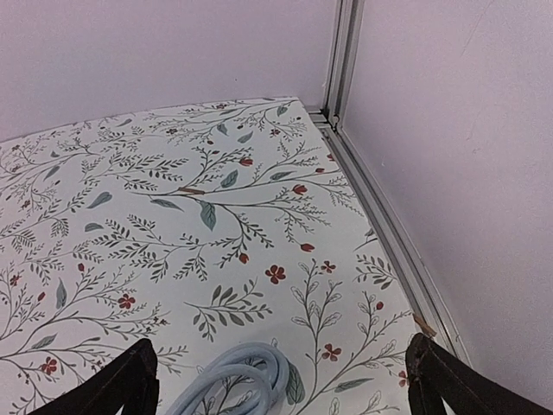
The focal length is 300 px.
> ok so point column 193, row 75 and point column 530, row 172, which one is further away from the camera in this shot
point column 193, row 75
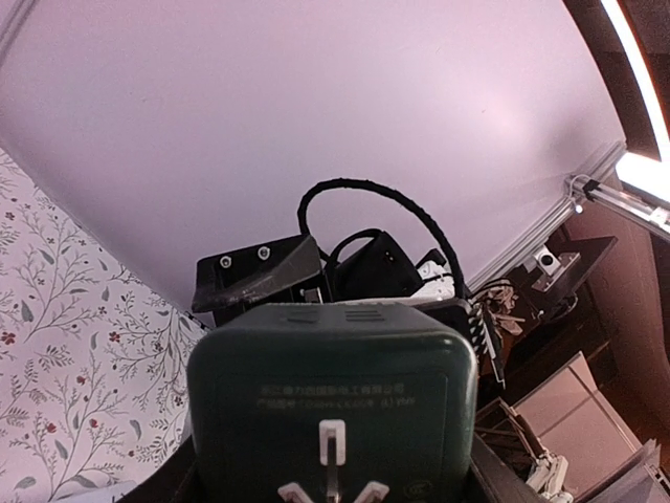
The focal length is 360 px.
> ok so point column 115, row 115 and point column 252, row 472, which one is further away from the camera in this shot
point column 115, row 115
